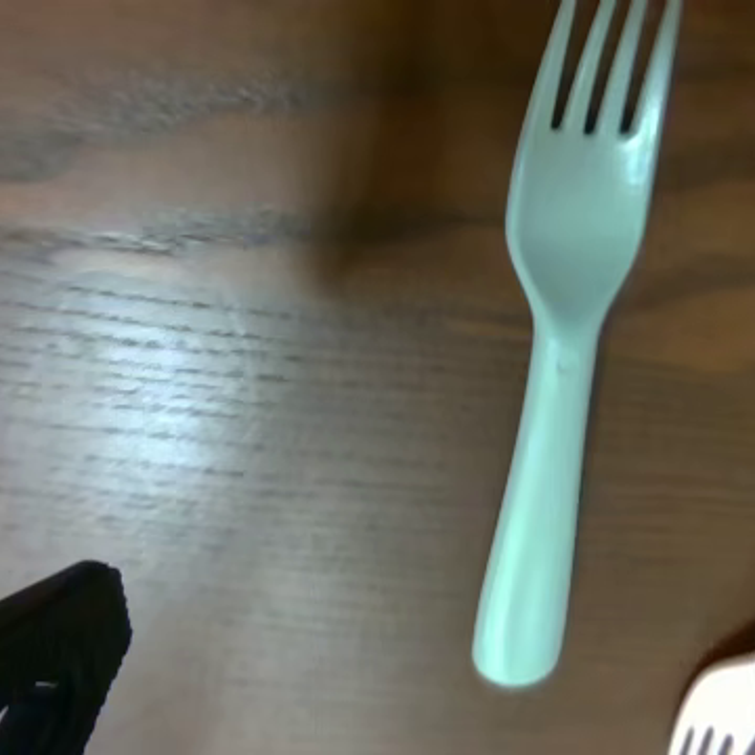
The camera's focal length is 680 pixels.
Query: How should I move — left/right, up/down — so the gripper aims at the fork near (x=581, y=179)?
Result: right: 2.6 cm, up: 5.2 cm
Query: How far would my fingertips travel in a straight line to get to the white handle near (x=525, y=588)?
Result: 7.3 cm
Query: How much further along its pointing direction must the tool tip go to reach the level of the fork near (x=581, y=179)?
Result: 5.6 cm
